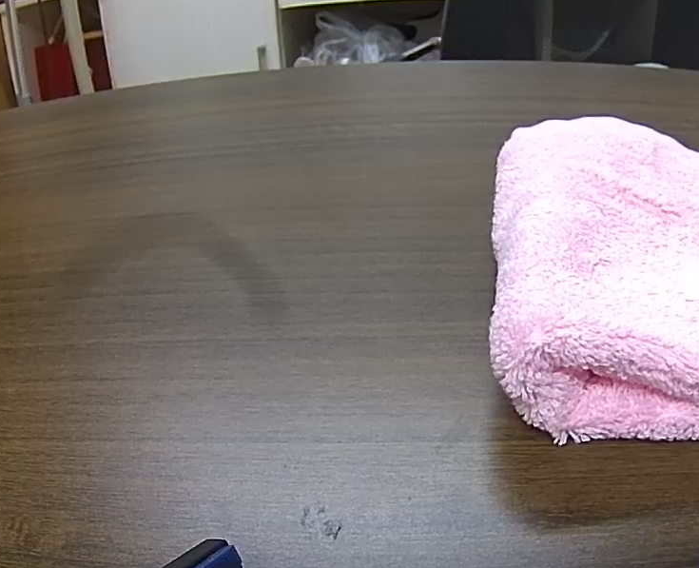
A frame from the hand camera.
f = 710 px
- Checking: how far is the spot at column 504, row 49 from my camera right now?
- ~1.071 m
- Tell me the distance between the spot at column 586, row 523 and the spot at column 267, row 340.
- ~0.116 m
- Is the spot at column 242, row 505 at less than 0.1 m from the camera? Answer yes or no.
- no
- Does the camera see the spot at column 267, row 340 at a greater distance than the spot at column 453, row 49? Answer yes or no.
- no
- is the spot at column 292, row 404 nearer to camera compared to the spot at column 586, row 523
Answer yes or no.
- no
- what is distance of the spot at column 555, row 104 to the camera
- ~0.416 m
